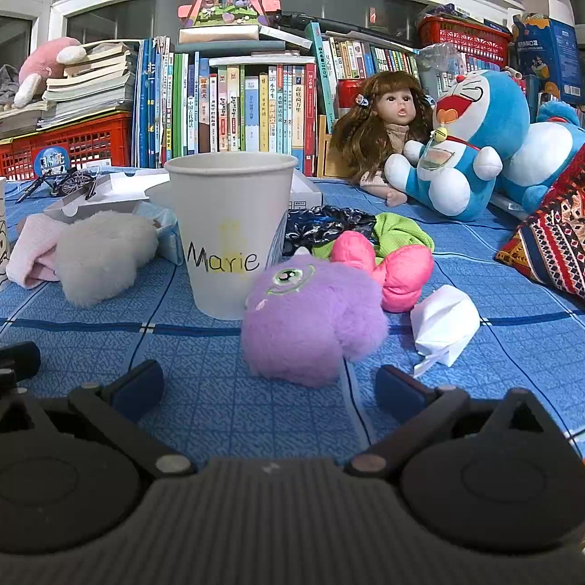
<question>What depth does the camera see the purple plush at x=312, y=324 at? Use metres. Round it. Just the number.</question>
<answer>0.15</answer>
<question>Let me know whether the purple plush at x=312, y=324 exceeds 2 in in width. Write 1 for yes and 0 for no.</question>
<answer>1</answer>
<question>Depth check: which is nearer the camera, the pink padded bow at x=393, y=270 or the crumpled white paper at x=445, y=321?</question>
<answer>crumpled white paper</answer>
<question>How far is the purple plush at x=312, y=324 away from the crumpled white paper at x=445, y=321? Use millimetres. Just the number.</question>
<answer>67</answer>
